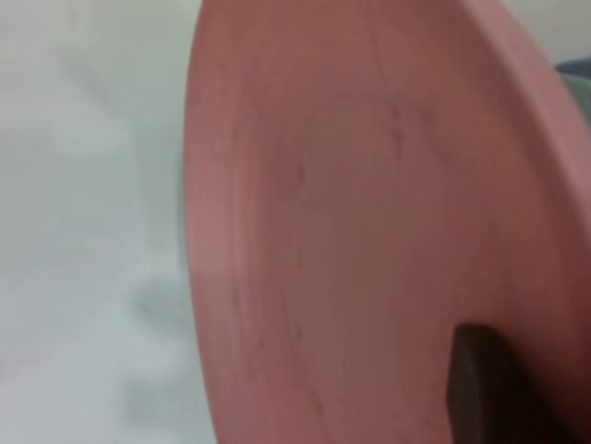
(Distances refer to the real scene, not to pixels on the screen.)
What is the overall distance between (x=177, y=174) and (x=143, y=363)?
0.396 ft

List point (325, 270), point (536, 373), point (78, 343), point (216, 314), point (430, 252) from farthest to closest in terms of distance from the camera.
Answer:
point (78, 343) → point (216, 314) → point (325, 270) → point (430, 252) → point (536, 373)

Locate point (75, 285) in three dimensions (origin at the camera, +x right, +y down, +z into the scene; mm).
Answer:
(-131, 36, 344)

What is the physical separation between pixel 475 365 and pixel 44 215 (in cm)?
30.3

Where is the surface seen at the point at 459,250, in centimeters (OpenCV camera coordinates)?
(4.3, 0.6, 14.5)

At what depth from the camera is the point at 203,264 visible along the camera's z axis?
272 millimetres

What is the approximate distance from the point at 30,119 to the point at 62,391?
6.56 inches

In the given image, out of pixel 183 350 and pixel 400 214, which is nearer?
pixel 400 214

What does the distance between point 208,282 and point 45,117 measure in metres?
0.169

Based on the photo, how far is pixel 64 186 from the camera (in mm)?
350

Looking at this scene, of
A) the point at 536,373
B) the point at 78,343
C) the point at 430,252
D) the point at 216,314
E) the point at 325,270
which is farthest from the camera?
the point at 78,343

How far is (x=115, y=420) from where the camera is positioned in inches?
13.37

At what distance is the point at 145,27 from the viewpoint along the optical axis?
1.233 feet

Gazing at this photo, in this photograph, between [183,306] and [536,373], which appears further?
[183,306]

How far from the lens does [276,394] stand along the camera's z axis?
256 millimetres

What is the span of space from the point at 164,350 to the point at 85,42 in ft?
0.669

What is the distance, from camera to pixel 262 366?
0.262 meters

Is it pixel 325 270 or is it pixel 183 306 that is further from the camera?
pixel 183 306

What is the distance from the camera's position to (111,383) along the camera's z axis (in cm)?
34.2

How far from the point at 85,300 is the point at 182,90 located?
0.487 ft

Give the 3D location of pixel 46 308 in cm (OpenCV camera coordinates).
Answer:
(-14.6, 4.9, 33.9)

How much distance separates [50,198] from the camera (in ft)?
1.140

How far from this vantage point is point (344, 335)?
0.214 meters
